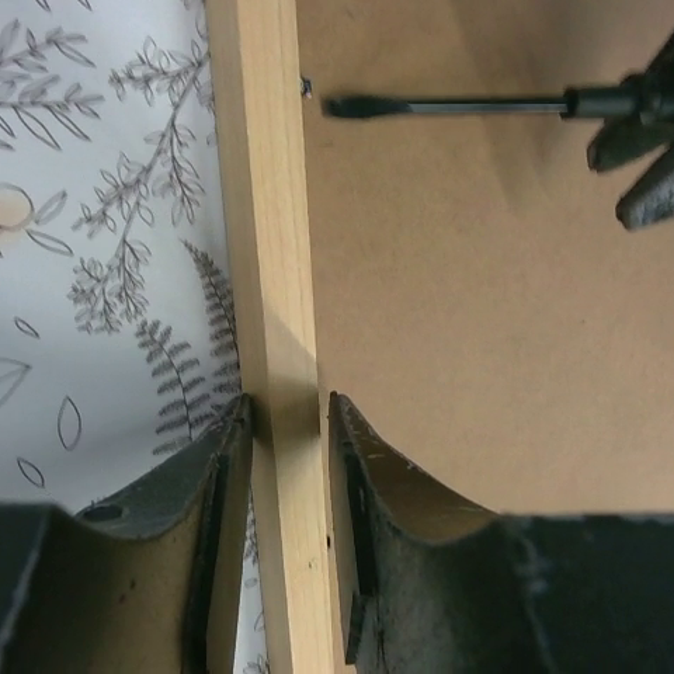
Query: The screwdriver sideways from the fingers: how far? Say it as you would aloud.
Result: Ninety-eight millimetres right
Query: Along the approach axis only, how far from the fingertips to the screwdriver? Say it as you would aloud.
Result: Sixty millimetres
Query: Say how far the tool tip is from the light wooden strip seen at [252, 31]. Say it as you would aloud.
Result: Ninety-two millimetres
